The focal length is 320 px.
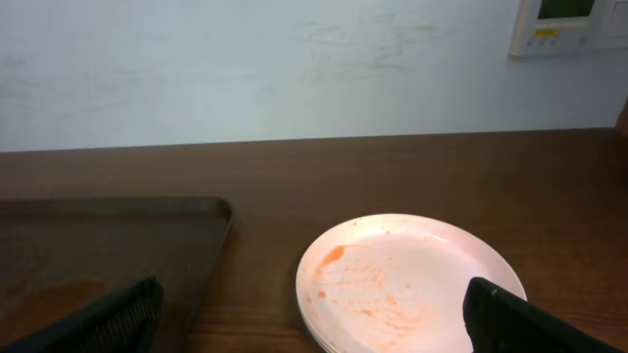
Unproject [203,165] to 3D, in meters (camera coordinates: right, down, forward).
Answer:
(-0.187, -0.017, 0.555)

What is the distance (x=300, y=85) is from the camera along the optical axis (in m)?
0.579

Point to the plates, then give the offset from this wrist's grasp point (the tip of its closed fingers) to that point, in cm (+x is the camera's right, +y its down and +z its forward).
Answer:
(314,333), offset (0.3, 8.8, 15.1)

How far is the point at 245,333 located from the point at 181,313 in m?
0.067

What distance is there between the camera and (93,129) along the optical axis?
2.064 ft

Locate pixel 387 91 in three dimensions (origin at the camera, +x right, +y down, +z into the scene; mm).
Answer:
(139, -153, 581)

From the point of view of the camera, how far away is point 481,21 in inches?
20.48

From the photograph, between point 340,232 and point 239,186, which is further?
point 239,186

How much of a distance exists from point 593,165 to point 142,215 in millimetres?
666

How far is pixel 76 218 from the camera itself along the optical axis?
1.416ft

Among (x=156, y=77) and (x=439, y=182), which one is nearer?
(x=439, y=182)

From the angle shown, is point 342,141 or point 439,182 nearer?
point 439,182

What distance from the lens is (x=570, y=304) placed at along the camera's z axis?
27.6 centimetres

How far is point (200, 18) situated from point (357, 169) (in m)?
0.361

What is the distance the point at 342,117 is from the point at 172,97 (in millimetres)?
323

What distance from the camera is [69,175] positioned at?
553 millimetres

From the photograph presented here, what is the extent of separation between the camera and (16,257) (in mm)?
369

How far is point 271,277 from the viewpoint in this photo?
32.3cm
